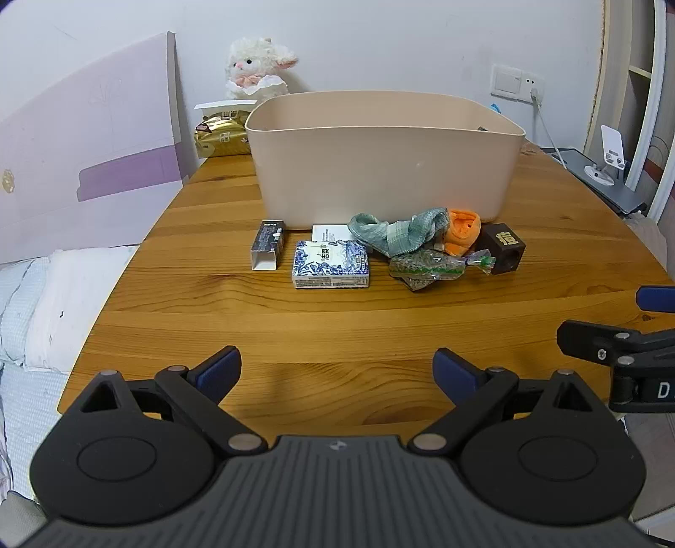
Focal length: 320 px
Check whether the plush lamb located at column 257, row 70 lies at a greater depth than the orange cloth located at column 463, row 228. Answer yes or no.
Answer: Yes.
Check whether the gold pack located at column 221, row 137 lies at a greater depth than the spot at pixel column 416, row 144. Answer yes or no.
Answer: Yes.
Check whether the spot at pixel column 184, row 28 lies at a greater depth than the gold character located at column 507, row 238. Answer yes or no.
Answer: Yes.
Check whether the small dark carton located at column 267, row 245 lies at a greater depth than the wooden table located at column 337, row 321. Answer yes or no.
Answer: Yes.
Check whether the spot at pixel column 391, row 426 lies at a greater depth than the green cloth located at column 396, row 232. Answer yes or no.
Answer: No.
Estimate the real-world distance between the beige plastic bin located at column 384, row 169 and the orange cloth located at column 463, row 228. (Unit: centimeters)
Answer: 10.2 cm.
